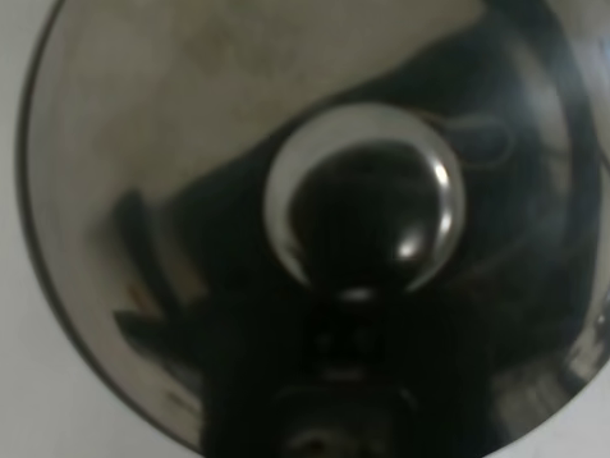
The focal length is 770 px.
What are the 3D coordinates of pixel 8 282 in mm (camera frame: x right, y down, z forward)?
(-86, 15, 228)

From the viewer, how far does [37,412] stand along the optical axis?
22.9 cm

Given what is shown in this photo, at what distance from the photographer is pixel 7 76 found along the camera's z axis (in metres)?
0.225

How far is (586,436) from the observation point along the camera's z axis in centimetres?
22.4

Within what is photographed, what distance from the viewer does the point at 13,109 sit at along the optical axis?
8.86 inches

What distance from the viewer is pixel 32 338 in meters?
0.228

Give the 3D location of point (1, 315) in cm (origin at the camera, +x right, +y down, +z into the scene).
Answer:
(-8.8, 2.5, 22.8)

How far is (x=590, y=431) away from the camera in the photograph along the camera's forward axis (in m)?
0.224

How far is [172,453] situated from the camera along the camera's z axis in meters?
0.229

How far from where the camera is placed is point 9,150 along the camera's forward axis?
0.226 metres

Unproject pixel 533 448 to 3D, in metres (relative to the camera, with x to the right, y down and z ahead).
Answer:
(0.066, 0.064, 0.224)

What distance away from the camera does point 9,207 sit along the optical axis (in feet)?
0.744
